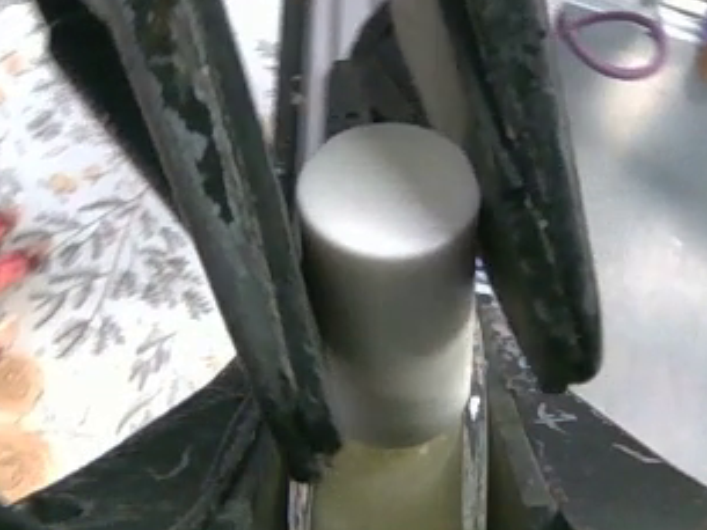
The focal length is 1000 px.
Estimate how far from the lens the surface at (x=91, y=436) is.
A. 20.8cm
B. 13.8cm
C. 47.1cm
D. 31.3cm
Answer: C.
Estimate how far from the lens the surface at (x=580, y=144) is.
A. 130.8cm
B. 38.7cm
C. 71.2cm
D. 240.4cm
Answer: C.
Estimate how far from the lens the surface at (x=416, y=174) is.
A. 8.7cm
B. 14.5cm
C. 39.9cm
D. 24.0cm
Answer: A.
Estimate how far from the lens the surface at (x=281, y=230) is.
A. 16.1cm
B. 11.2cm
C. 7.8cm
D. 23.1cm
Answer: C.
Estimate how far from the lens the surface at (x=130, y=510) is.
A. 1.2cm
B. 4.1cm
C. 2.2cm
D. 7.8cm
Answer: D.
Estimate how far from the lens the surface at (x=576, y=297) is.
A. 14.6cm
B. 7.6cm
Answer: B.
